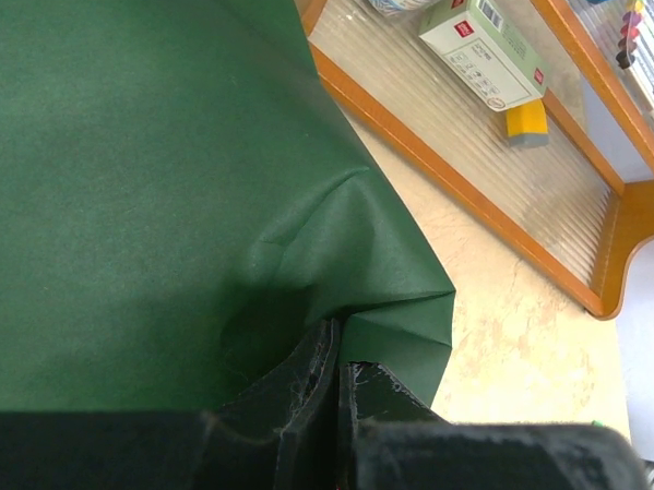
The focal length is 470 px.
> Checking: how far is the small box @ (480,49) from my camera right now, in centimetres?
About 38.1 centimetres from the camera.
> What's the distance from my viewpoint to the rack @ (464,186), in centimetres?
Roughly 41.9 centimetres from the viewpoint.
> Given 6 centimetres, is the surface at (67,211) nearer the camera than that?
No
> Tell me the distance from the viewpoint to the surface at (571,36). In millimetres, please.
269 millimetres.
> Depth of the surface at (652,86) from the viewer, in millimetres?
About 314 millimetres from the camera.
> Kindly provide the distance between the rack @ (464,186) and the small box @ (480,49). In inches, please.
4.5 inches
